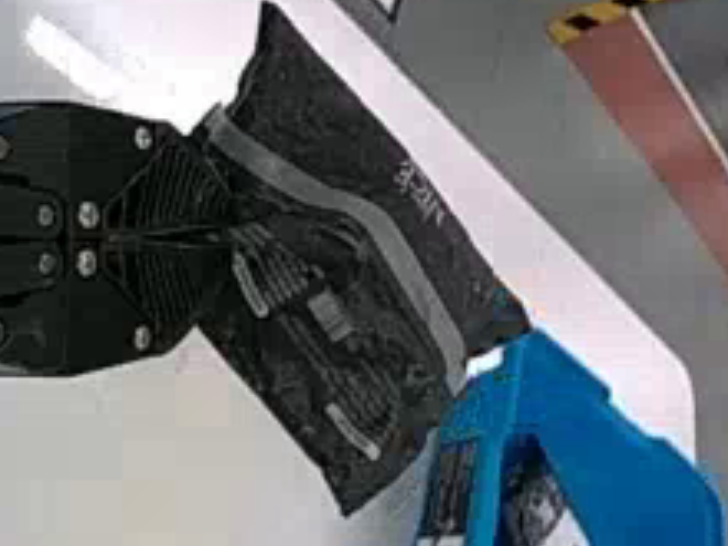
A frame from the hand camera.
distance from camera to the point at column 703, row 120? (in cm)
~376.3 centimetres
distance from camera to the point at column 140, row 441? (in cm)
~32.3 centimetres
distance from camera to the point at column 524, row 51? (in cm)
~236.4 centimetres
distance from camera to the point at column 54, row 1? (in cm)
~33.4 centimetres
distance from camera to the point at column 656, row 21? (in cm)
~351.0 centimetres
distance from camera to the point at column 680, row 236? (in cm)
~311.0 centimetres
